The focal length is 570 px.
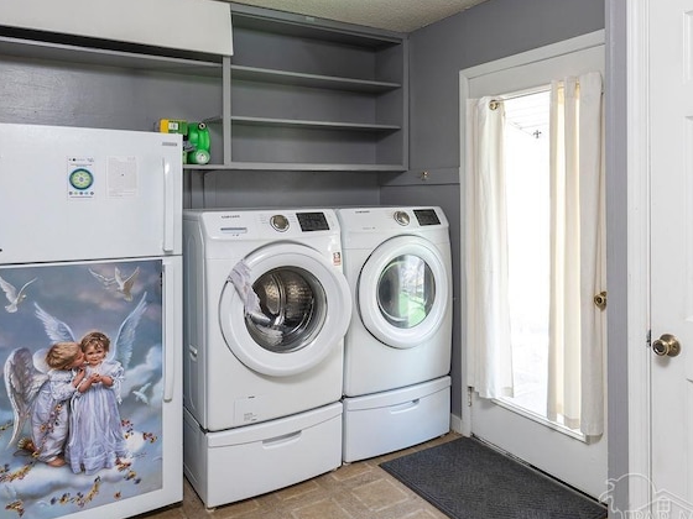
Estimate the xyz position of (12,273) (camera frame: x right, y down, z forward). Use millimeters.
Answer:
(-1224, 52, 2094)

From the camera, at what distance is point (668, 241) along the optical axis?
1755 millimetres

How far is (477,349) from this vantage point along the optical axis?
3133mm

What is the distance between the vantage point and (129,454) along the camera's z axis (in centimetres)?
235

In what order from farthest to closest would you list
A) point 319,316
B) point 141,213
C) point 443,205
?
point 443,205, point 319,316, point 141,213

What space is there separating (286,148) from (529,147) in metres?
1.46

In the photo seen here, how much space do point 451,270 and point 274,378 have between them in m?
1.21

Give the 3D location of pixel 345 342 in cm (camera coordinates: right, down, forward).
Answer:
(0, 42, 289)

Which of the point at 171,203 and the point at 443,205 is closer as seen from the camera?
the point at 171,203

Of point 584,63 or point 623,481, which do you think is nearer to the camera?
point 623,481

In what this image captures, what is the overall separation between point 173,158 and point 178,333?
0.73 metres

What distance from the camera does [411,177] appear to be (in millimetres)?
3593

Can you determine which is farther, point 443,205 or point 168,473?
point 443,205

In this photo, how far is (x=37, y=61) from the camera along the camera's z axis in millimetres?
2817

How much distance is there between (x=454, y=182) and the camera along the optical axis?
10.7ft

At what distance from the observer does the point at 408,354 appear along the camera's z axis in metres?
3.07

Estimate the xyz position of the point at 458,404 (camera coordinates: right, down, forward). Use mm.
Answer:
(650, 845, 3328)

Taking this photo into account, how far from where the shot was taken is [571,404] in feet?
8.64

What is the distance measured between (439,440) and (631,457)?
148cm

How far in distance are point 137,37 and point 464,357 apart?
7.79 ft

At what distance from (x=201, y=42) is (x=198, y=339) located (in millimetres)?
1486

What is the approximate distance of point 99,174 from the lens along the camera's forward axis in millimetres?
2227

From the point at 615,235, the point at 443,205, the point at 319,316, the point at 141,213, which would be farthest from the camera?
the point at 443,205
